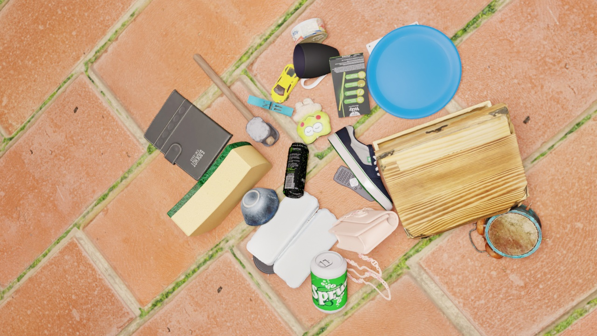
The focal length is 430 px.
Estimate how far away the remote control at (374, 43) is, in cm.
106.2
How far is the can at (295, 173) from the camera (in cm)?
107.9
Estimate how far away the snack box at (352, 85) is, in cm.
104.3
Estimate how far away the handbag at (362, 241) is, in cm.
102.0
